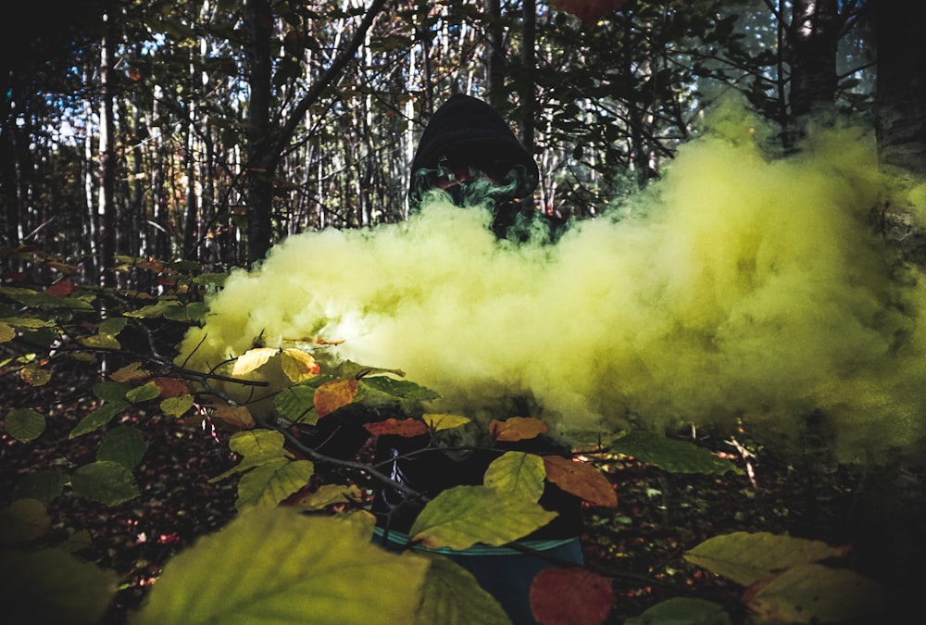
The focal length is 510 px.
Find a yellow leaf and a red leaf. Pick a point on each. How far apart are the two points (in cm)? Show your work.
Yellow leaf: at (329, 496), depth ≈ 47.2 cm
Red leaf: at (397, 428), depth ≈ 49.2 cm
Difference in the image plane ≈ 8.4 cm
Depth difference = 49.2 - 47.2 = 2.0 cm
Total distance = √(difference in the image plane² + depth difference²) = √(8.4² + 2.0²) = 8.6 cm
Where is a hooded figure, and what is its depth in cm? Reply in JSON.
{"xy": [475, 164], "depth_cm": 130.1}
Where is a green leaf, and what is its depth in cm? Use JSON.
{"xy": [757, 554], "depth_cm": 30.3}
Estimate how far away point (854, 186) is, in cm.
47.5
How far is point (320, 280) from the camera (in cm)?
62.9
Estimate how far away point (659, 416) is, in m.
0.513
